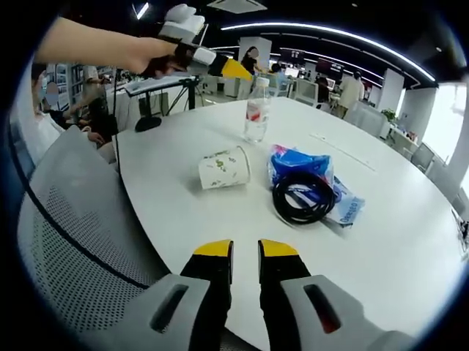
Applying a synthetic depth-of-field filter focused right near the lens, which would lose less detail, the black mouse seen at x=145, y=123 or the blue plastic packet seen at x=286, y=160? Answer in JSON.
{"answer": "the blue plastic packet"}
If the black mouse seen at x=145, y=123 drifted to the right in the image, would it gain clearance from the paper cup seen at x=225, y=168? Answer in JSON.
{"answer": "no"}
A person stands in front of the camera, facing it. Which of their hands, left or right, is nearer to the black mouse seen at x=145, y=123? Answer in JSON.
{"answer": "right"}
